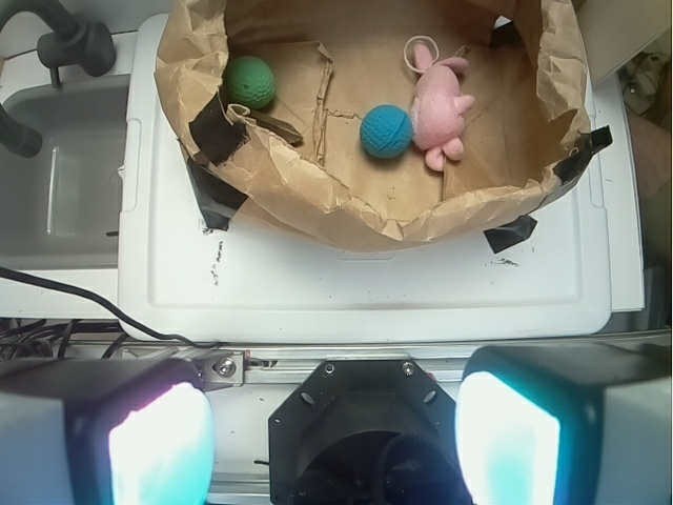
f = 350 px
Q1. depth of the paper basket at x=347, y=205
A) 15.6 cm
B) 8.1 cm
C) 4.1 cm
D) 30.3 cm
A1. A

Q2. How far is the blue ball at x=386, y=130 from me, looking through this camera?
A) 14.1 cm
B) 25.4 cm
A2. B

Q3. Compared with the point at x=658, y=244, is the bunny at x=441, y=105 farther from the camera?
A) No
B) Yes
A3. A

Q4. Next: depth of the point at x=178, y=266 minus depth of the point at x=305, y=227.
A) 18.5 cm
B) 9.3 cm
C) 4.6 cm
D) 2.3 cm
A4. B

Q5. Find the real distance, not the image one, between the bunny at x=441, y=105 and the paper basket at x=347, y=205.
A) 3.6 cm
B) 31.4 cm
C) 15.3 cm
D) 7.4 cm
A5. C

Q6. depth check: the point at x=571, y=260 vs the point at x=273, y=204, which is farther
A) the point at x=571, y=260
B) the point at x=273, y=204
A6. A

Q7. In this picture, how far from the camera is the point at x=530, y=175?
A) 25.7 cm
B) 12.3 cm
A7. A

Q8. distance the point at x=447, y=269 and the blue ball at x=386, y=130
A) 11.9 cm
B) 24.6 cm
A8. A

